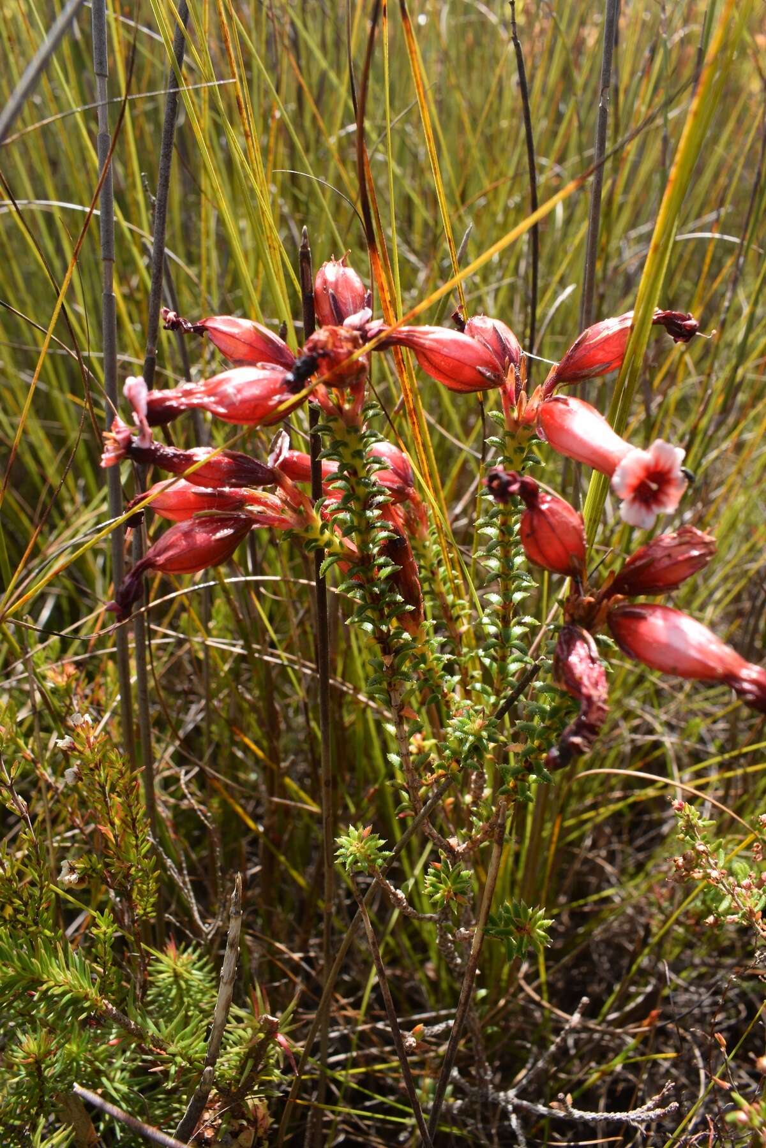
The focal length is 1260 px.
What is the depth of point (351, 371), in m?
0.193
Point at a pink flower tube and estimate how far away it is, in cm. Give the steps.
Pixel: (222, 397)
Edge pixels: (132, 402), (300, 395)
Size in the image = √((300 − 132)² + (402 − 395)²) = 168 px
Actual size ≈ 2.6 cm
Depth = focal length × actual size / size in the image = 1260 × 2.6 / 168 = 19.5 cm
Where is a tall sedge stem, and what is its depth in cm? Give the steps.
Pixel: (320, 668)
Edge pixels: (306, 235), (320, 1102)
Size in the image = √((320 − 306)² + (1102 − 235)²) = 867 px
Actual size ≈ 16.2 cm
Depth = focal length × actual size / size in the image = 1260 × 16.2 / 867 = 23.5 cm
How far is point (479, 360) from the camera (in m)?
0.208
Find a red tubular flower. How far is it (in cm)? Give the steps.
Pixel: (184, 459)
Edge pixels: (103, 443), (274, 478)
Size in the image = √((274 − 103)² + (478 − 443)²) = 175 px
Actual size ≈ 2.9 cm
Depth = focal length × actual size / size in the image = 1260 × 2.9 / 175 = 20.9 cm
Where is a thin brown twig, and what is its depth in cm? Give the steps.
Pixel: (470, 970)
Edge pixels: (431, 1133), (504, 803)
Size in the image = √((504 − 431)² + (1133 − 803)²) = 338 px
Actual size ≈ 6.1 cm
Depth = focal length × actual size / size in the image = 1260 × 6.1 / 338 = 22.7 cm
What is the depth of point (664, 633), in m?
0.190
